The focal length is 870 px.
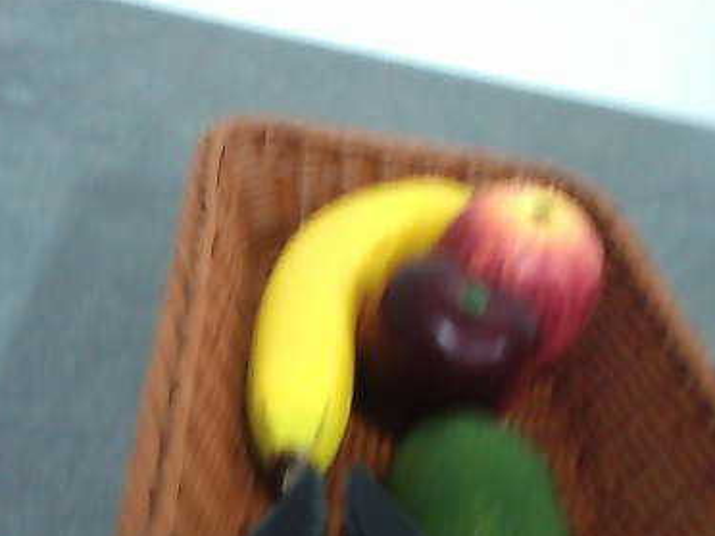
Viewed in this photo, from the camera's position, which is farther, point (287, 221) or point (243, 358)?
point (287, 221)

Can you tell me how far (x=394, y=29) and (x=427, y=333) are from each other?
468 millimetres

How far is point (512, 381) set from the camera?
0.297 metres

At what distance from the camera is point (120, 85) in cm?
56.2

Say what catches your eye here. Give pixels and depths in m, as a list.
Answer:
- yellow banana (321, 314): 0.305 m
- avocado (494, 529): 0.230 m
- brown wicker basket (706, 460): 0.286 m
- dark maroon fruit (446, 339): 0.290 m
- red-orange apple (533, 252): 0.335 m

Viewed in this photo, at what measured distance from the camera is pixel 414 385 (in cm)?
29.5

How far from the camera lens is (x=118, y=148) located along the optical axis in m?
0.488

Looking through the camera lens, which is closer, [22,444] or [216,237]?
[22,444]

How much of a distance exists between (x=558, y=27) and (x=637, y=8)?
2.44 inches

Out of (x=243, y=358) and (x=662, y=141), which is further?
(x=662, y=141)

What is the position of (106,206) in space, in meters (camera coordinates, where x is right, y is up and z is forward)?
(-0.125, 0.031, 0.432)

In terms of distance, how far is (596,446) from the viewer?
32.9cm

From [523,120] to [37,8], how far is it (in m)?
0.374

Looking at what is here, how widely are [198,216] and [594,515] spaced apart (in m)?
0.180

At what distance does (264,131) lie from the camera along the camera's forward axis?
0.396 meters

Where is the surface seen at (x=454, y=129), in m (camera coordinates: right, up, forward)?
(0.069, 0.099, 0.629)

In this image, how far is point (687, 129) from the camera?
2.449 ft

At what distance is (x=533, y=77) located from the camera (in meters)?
0.736
